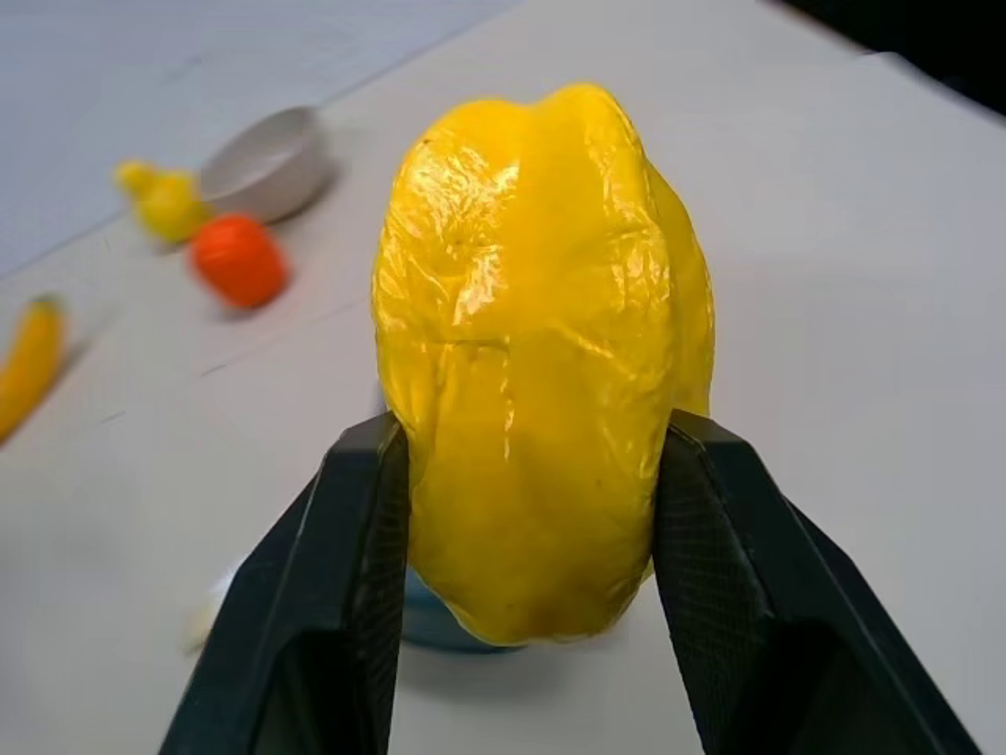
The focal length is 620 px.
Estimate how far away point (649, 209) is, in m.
0.086
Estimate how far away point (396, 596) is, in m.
0.074
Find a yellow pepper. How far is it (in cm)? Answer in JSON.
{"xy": [543, 346], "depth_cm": 8.2}
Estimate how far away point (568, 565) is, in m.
0.083
